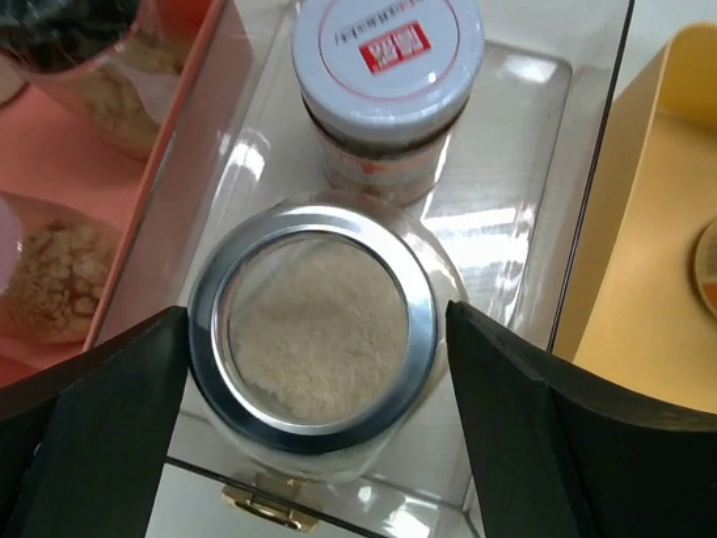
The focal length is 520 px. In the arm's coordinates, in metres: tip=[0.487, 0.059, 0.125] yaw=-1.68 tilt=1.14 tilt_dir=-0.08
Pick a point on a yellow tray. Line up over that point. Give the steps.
Yellow tray: pixel (677, 158)
Spot straight below the gripper: (318, 314)
Gap right in the picture ~ 0.162 m
Gap up in the picture ~ 0.081 m
Picture right, in the arm's axes = (cos(yaw), sin(yaw)) = (cos(-1.68), sin(-1.68)) = (-0.109, -0.994)
Picture up, in the arm's axes = (-sin(yaw), cos(yaw)) = (0.994, -0.109)
Move = gap right * picture right + gap up * picture up = 0.162 * (-0.109, -0.994) + 0.081 * (0.994, -0.109) = (0.063, -0.170) m
Target = tip + move = (0.487, 0.059) + (0.063, -0.170) = (0.550, -0.111) m
Distance to move = sqrt(0.063**2 + (-0.170)**2) = 0.181 m
Already lined up (within 0.02 m)? 0.181 >= 0.02, so no
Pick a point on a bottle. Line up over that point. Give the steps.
Bottle: pixel (15, 267)
Spot straight below the gripper: (318, 314)
Gap right in the picture ~ -0.106 m
Gap up in the picture ~ 0.021 m
Picture right, in the arm's axes = (cos(yaw), sin(yaw)) = (cos(-1.68), sin(-1.68)) = (-0.109, -0.994)
Picture up, in the arm's axes = (-sin(yaw), cos(yaw)) = (0.994, -0.109)
Move = gap right * picture right + gap up * picture up = -0.106 * (-0.109, -0.994) + 0.021 * (0.994, -0.109) = (0.032, 0.103) m
Target = tip + move = (0.487, 0.059) + (0.032, 0.103) = (0.519, 0.162) m
Distance to move = sqrt(0.032**2 + 0.103**2) = 0.108 m
Already lined up (within 0.02 m)? 0.108 >= 0.02, so no
